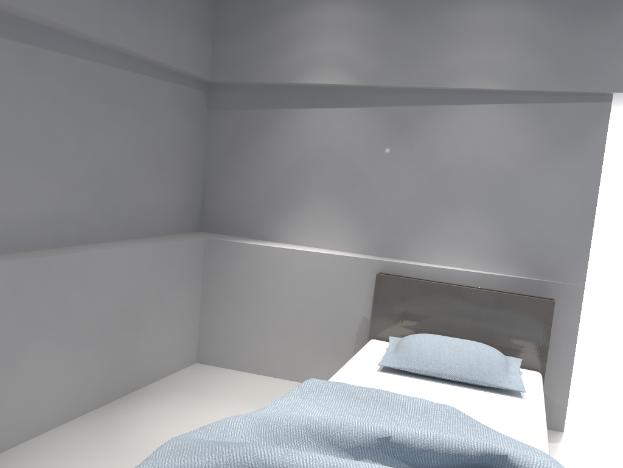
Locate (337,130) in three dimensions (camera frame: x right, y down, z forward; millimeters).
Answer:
(178, -694, 3633)

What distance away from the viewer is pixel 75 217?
115 inches

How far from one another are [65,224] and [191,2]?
167 centimetres

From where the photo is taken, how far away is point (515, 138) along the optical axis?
323 cm

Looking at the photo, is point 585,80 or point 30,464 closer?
point 30,464

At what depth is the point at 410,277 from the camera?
11.0ft

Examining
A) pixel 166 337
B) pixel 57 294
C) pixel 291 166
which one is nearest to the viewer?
pixel 57 294

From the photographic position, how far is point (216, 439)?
1.89 m

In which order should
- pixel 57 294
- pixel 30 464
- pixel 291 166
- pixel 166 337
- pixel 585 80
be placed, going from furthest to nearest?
pixel 291 166, pixel 166 337, pixel 585 80, pixel 57 294, pixel 30 464

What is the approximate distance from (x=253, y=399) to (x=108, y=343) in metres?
0.93

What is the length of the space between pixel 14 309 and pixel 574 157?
306cm

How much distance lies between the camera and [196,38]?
3.61 metres

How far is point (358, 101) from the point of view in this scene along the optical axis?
3.57m

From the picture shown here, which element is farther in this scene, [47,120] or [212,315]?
[212,315]

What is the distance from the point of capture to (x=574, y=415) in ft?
11.5

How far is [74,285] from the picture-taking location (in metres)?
2.76

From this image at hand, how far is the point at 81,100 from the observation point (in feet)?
9.42

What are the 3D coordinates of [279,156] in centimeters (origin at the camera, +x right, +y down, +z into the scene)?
(-23, -54, 380)

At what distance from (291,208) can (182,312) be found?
103cm

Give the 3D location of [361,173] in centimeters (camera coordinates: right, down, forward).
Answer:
(33, -40, 360)

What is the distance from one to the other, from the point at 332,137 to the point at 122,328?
1.80m

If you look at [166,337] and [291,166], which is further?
[291,166]

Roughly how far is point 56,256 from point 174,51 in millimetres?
1517
